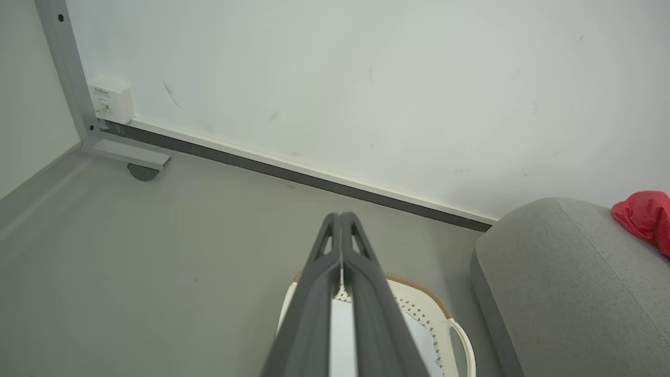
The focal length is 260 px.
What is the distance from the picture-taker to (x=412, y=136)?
2.320ft

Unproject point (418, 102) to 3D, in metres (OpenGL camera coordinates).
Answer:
(0.211, 0.247, -0.644)

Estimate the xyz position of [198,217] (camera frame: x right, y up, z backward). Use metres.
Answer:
(-0.335, -0.043, -0.622)

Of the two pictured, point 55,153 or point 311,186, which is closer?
point 55,153

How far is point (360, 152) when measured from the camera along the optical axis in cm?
74.6

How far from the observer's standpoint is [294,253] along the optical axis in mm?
633

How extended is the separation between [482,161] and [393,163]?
0.856 feet

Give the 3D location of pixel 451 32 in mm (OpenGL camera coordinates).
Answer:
(254, 365, -543)

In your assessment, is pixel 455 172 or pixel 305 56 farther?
pixel 455 172

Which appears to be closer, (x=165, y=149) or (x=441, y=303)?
(x=441, y=303)

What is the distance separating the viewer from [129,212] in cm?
57.4

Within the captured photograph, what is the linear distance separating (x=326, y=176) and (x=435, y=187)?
1.149ft

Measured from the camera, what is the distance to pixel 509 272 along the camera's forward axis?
0.556 metres

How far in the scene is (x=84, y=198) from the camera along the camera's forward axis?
1.844 ft

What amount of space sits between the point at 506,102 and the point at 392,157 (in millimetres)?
316

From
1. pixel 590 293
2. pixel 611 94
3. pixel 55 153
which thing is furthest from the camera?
pixel 611 94

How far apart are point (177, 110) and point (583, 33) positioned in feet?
3.261

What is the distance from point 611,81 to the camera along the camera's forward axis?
584mm

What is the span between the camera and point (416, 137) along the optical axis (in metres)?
0.709

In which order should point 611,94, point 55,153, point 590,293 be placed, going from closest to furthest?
point 590,293, point 55,153, point 611,94

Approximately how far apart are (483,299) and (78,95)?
1022 mm

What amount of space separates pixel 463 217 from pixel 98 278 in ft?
3.287

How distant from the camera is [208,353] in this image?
0.433m
